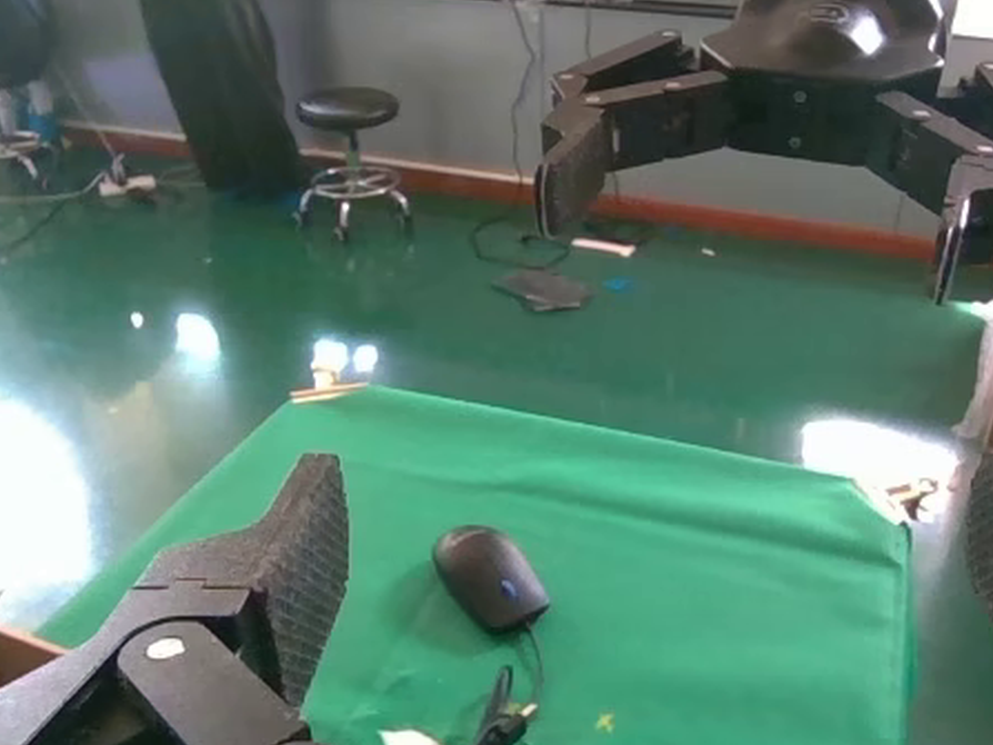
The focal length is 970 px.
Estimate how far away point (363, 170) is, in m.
3.39
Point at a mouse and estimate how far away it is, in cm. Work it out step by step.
Pixel: (489, 574)
Endpoints: (451, 531), (530, 626)
Apparent size = √((530 − 451)² + (626 − 531)²) = 124 px
Real size ≈ 9.4 cm
Distance from the camera = focal length × real size ÷ apparent size = 970 × 9.4 ÷ 124 = 73.5 cm
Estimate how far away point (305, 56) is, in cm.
339.3
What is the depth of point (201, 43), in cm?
293.5
